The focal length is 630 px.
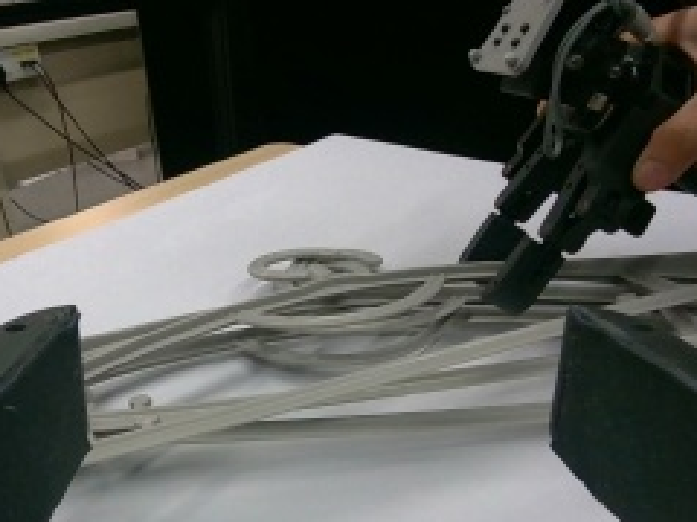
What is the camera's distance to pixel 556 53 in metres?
0.313

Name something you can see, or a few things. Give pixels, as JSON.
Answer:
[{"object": "hangers", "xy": [352, 346]}]

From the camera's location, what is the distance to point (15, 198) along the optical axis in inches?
65.73

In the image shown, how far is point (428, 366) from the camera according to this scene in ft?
0.914

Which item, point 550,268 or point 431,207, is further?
point 431,207

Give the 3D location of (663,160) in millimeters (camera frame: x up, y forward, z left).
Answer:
(44, 299, -137)

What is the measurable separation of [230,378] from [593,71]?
229mm

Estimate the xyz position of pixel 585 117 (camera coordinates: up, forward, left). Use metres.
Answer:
(0.068, 0.319, -0.111)

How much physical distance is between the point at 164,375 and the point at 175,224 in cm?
21.2

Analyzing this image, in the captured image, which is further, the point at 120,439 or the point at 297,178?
the point at 297,178

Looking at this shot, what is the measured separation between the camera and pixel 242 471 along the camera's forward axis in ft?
0.875

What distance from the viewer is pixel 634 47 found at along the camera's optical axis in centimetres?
30.8

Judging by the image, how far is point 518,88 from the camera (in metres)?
0.332

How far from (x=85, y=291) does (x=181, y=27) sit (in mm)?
1171

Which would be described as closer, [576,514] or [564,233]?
[576,514]

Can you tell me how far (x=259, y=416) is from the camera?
26.5 centimetres

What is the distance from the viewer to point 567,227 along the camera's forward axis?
313 millimetres

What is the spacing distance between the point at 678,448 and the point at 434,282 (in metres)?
0.270
